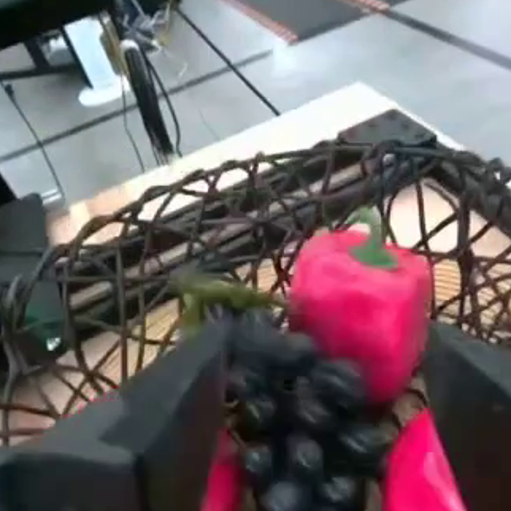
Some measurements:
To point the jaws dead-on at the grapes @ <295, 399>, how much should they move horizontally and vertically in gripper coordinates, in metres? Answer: 0.001 m to the left, 0.086 m down
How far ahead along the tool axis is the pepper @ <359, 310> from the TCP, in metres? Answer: roughly 0.113 m
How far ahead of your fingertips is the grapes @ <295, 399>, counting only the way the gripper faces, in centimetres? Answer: roughly 10.0 cm
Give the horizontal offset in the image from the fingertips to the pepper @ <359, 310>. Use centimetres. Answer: 2.7 cm to the right
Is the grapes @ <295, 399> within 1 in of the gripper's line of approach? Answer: no
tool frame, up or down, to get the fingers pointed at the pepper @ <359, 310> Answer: down
